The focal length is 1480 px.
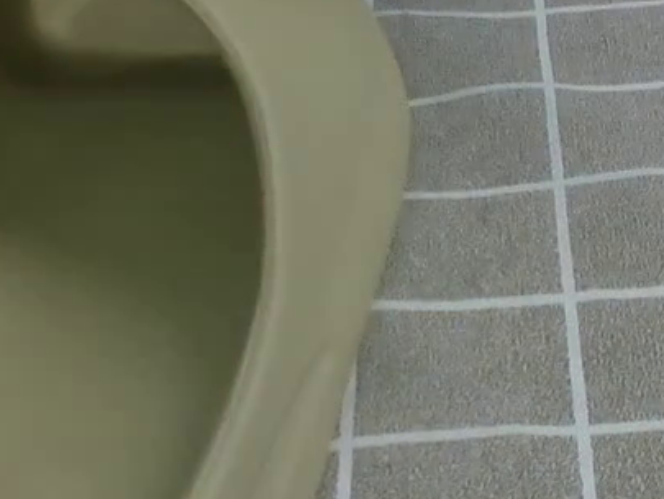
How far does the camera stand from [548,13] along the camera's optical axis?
42.3 cm

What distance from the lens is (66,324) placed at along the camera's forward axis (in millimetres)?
318

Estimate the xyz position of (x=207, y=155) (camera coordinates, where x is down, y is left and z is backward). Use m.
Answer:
(-0.021, 0.028, -0.344)

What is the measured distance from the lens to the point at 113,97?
355 mm

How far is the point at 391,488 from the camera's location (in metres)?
0.300

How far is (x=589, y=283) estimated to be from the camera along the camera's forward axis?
0.334m

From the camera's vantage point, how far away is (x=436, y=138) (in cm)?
38.6

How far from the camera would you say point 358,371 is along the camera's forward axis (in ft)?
1.067

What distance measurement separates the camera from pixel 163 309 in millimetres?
320

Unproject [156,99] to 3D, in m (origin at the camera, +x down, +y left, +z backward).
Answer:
(-0.035, 0.041, -0.355)

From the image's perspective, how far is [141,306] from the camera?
321 mm

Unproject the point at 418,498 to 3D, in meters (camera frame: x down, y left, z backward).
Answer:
(0.050, -0.017, -0.296)
